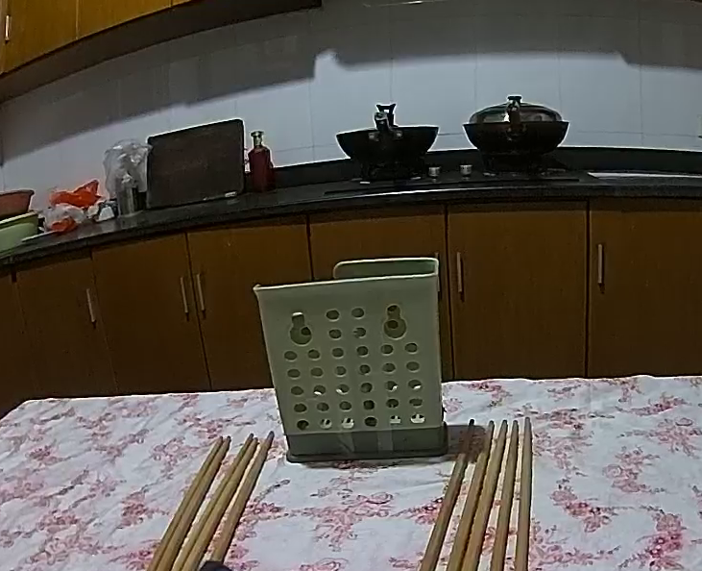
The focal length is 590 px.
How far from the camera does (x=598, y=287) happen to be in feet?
4.977

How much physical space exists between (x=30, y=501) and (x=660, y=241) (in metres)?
1.540

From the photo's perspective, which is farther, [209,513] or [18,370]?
[18,370]

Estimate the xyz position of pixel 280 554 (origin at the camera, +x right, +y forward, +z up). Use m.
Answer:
(-0.050, 0.342, -0.164)

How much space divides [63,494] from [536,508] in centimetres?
38.8

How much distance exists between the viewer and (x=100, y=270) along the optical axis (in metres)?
1.823

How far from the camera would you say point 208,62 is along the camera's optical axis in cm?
220.8

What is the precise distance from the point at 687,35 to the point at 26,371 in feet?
8.793

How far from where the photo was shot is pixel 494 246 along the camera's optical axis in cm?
155.6

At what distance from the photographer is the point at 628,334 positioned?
5.000 ft

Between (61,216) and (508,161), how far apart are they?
5.823 feet

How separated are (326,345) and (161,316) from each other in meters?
1.492

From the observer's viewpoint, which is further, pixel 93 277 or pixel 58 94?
pixel 58 94

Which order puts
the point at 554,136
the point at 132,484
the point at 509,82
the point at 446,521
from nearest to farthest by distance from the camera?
the point at 446,521, the point at 132,484, the point at 554,136, the point at 509,82

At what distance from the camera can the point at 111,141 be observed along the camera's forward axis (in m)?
2.353

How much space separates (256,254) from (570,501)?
1.425 metres

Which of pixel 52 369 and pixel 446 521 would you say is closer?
pixel 446 521

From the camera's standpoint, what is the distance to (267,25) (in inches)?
83.94

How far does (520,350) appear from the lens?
160.1 centimetres

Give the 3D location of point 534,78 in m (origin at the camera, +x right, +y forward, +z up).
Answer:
(0.611, 1.966, 0.765)

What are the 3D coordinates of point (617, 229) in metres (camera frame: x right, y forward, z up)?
(0.703, 1.473, 0.171)

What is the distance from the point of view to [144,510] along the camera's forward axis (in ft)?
1.353

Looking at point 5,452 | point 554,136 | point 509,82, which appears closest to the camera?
point 5,452
